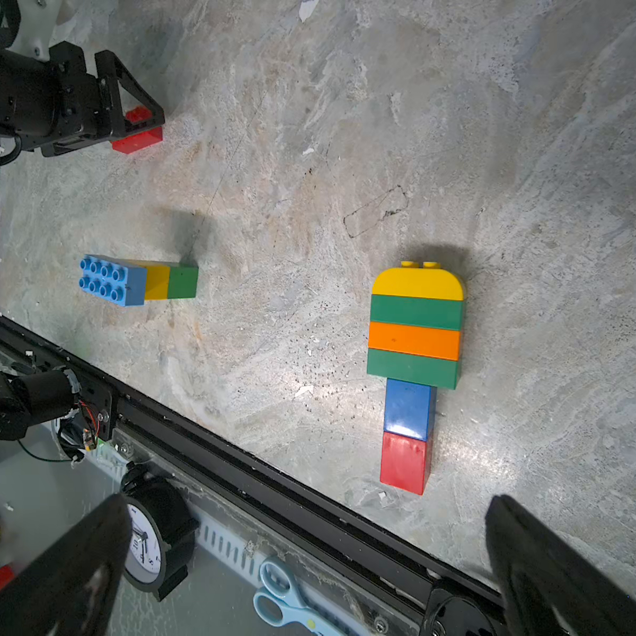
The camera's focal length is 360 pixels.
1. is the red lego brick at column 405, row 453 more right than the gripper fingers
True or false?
true
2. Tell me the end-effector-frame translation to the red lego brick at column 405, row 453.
It's 74 millimeters right, 116 millimeters down and 132 millimeters forward in the gripper's frame.
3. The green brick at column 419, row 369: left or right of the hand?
From what I can see, right.
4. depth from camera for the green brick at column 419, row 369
It's about 255 millimeters away.
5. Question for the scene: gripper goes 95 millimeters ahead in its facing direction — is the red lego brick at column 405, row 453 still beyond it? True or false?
true
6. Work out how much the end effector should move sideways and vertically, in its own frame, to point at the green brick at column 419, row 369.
The sideways and vertical offset from the gripper's axis to the green brick at column 419, row 369 is 81 millimeters right and 59 millimeters down.
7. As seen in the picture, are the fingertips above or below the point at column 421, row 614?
In the picture, the fingertips are above the point at column 421, row 614.
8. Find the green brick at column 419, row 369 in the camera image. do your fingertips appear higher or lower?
The fingertips are lower in the camera image.
